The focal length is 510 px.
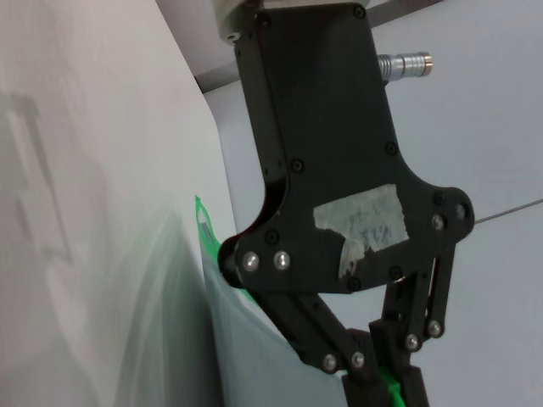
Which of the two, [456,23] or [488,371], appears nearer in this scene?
[488,371]

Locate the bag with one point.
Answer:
(255,357)

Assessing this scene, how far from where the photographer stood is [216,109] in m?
0.79

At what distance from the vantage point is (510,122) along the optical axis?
0.61 meters

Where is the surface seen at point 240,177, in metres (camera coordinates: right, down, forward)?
(-0.051, -0.038, 0.713)

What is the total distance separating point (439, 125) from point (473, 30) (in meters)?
0.16

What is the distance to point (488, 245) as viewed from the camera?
1.784 feet

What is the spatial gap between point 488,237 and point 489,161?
9.6 cm

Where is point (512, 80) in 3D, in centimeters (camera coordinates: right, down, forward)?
(28.8, -15.2, 63.7)

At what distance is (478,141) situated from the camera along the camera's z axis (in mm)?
608

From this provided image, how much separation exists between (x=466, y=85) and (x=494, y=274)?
25.5 cm

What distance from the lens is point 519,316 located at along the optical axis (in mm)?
503

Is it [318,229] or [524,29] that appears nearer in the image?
[318,229]

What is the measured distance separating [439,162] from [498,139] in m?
0.07

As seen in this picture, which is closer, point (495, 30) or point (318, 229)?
point (318, 229)

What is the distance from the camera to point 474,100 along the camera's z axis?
0.64 meters

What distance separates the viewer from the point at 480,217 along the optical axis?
0.56 metres

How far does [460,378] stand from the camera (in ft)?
1.62
